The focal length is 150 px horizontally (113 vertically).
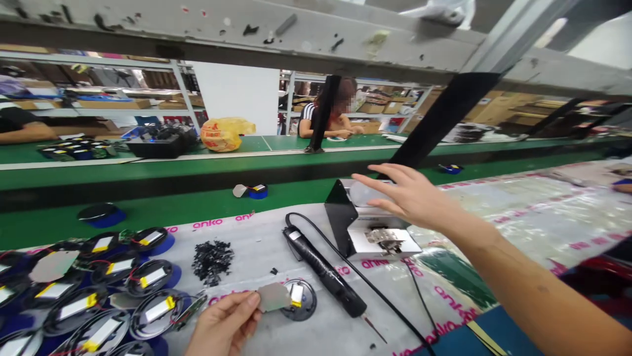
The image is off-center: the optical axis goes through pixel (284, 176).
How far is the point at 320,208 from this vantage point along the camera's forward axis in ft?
1.426

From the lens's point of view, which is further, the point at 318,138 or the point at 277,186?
the point at 318,138

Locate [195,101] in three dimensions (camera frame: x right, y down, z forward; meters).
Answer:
(-1.059, -1.181, 1.831)

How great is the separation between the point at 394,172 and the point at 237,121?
67.1 cm

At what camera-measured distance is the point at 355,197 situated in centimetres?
29.3

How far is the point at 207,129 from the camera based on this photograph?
63.1cm

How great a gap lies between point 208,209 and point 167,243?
126mm

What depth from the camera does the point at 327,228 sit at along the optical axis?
380mm

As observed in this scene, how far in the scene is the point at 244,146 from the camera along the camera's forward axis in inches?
31.39

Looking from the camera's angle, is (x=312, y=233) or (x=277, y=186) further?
(x=277, y=186)

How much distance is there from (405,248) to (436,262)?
0.497 ft

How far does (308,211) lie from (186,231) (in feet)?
0.984

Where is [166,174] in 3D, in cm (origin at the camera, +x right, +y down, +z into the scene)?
(-50.2, -1.6, 65.4)

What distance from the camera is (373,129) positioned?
2.113m

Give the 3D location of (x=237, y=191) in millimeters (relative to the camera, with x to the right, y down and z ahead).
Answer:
(-143, 57, 463)

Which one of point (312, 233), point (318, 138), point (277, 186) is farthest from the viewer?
point (318, 138)

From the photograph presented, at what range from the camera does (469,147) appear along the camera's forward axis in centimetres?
126.5

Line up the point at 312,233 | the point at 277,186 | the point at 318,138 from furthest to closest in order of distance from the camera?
the point at 318,138, the point at 277,186, the point at 312,233

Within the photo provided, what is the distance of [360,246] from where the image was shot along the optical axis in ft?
0.915

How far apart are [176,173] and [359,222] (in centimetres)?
72.8

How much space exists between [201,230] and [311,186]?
1.202 feet

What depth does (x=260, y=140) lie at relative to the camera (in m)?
0.904
